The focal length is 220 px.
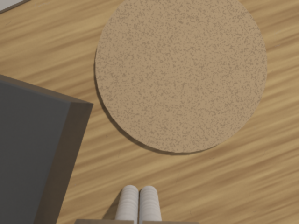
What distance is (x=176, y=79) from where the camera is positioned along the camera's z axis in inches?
5.02

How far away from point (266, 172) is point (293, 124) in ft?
0.11

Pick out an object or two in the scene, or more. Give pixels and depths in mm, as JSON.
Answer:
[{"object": "coaster", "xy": [181, 71], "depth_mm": 127}]

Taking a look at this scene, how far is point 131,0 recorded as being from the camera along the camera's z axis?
12.6cm

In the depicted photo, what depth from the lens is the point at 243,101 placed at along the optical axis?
0.424 ft

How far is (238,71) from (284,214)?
0.09 m

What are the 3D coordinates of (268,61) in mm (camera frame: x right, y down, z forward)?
(72, -30, 133)

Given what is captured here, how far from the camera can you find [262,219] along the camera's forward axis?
0.14m

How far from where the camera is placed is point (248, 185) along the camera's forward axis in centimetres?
13.4

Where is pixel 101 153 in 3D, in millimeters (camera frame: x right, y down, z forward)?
(-28, 25, 131)

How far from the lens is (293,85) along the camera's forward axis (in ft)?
0.44

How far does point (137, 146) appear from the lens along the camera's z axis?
0.432ft

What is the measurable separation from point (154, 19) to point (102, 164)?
8.9 cm

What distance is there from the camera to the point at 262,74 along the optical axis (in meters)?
0.13

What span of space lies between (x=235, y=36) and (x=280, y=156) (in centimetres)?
7.7
